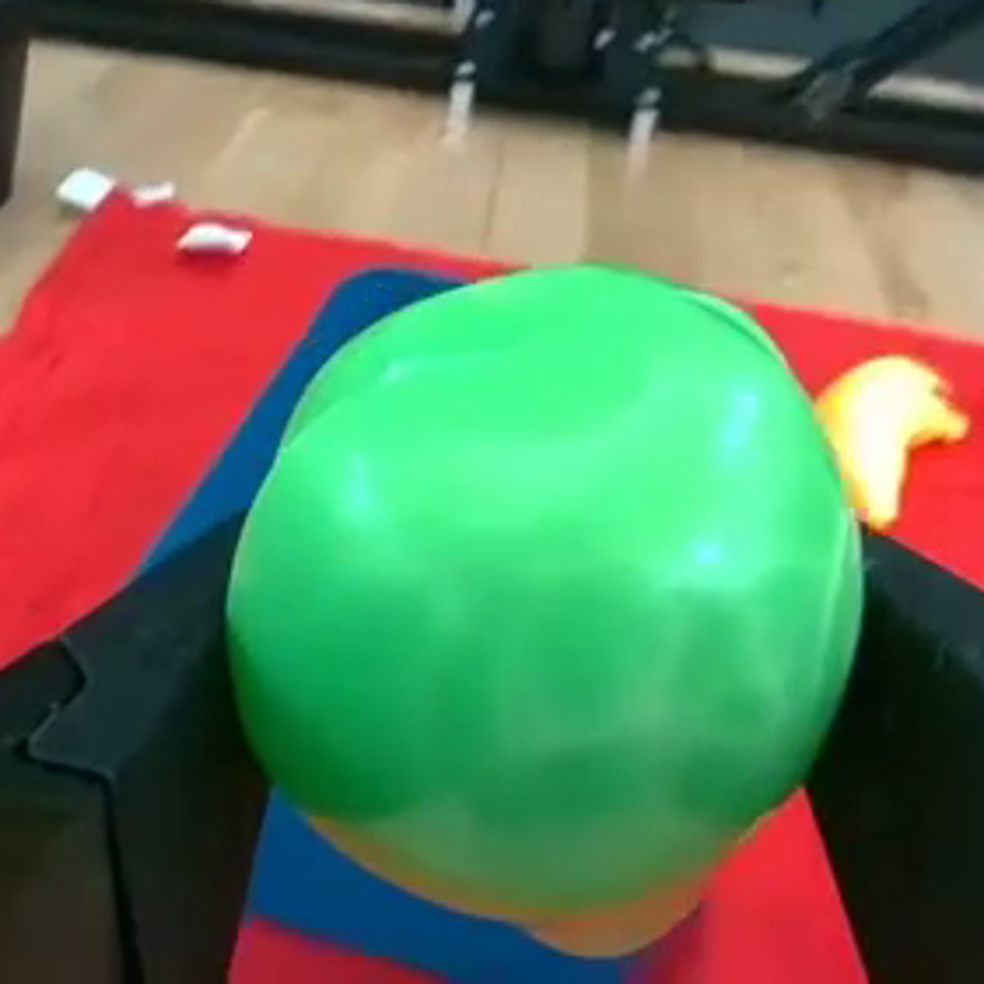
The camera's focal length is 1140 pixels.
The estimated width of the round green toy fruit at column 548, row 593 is 42 mm.
